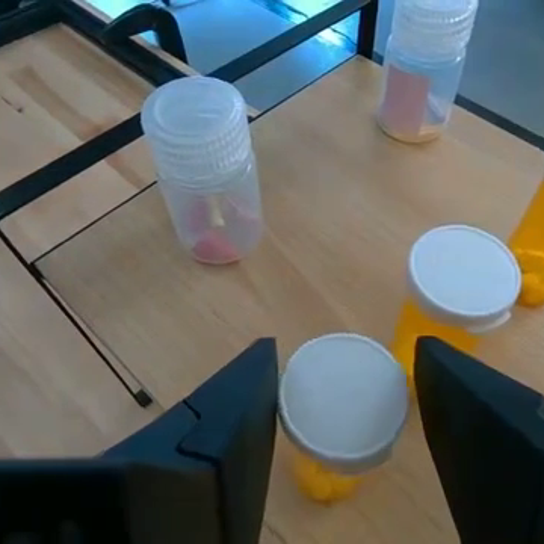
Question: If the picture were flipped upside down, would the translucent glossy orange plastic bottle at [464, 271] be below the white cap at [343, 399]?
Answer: Yes

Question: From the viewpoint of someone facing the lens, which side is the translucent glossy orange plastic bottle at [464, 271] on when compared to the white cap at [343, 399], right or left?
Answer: Left

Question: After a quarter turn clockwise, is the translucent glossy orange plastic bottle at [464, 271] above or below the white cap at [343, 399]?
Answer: Below

